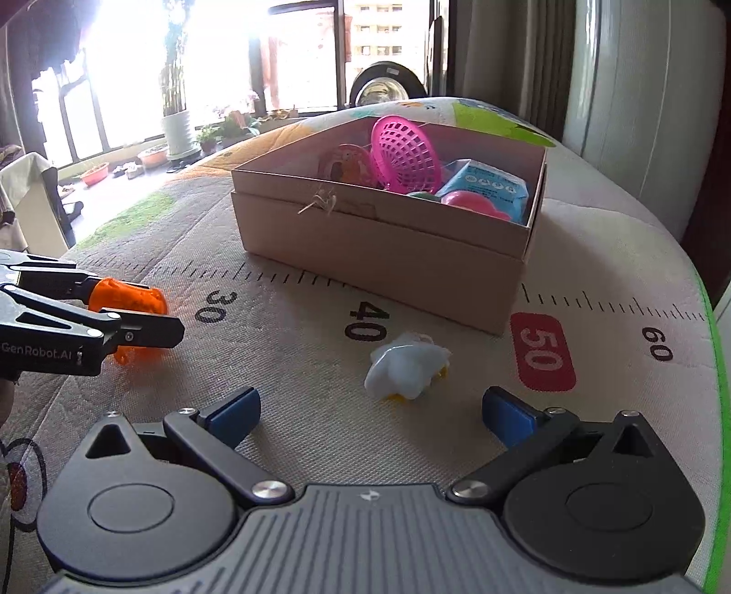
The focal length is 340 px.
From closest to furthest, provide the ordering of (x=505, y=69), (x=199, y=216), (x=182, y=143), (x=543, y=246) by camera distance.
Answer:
(x=543, y=246)
(x=199, y=216)
(x=505, y=69)
(x=182, y=143)

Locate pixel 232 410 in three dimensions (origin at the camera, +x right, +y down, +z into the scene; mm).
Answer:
(-45, 34, 103)

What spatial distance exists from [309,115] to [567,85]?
2194 millimetres

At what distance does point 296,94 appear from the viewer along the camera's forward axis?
2295 millimetres

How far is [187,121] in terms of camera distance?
2.125 meters

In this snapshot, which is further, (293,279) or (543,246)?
(543,246)

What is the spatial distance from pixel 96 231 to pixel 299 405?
38.2cm

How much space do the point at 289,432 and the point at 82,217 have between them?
2685 millimetres

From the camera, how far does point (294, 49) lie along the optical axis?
2035 mm

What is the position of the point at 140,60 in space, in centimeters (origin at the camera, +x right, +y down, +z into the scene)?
(-208.3, -226.2, 194.6)

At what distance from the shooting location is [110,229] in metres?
0.315

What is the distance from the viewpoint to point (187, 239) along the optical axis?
0.278 m

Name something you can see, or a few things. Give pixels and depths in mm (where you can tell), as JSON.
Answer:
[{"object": "blue packet", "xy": [491, 182], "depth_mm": 235}, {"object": "white star toy", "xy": [406, 368], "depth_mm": 137}, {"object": "pink mesh basket", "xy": [404, 153]}]

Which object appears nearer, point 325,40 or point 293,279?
point 293,279

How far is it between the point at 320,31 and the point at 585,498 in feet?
9.324

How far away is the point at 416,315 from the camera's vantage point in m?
0.198

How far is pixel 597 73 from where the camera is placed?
396 mm

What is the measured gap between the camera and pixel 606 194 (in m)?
0.325
